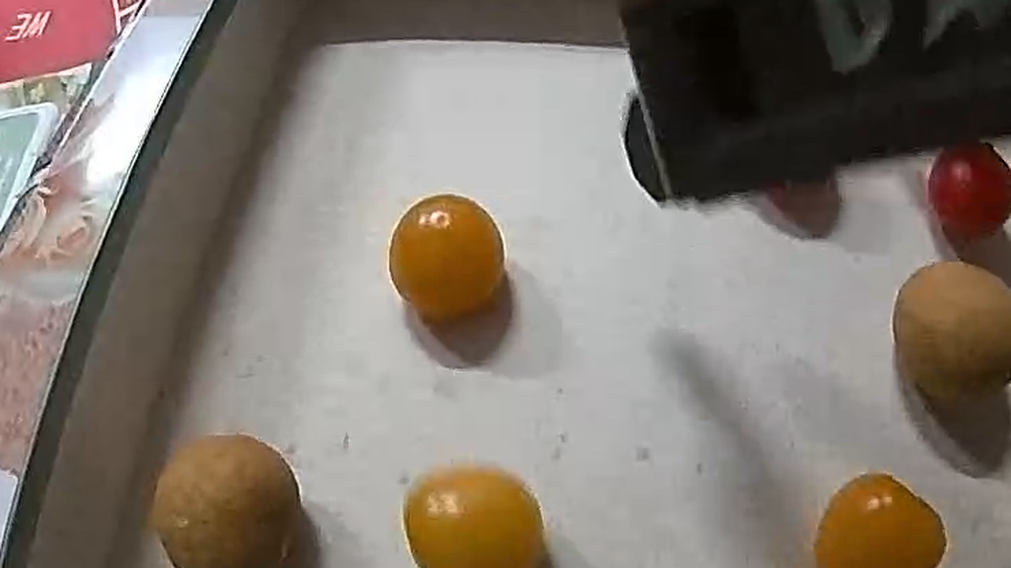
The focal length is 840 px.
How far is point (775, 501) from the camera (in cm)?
14.4
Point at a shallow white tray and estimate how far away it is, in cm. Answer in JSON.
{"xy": [249, 34], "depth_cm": 16.7}
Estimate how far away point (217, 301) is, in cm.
16.5
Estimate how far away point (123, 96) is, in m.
0.19
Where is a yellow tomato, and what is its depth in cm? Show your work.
Pixel: (474, 533)
Edges: (408, 551), (542, 519)
Span in the image = sqrt((542 - 408)^2 + (551 - 519)^2) = 138 px
True span ≈ 2.2 cm
Distance from the camera = focal length * true span / span in the image = 840 * 2.2 / 138 = 13.4 cm
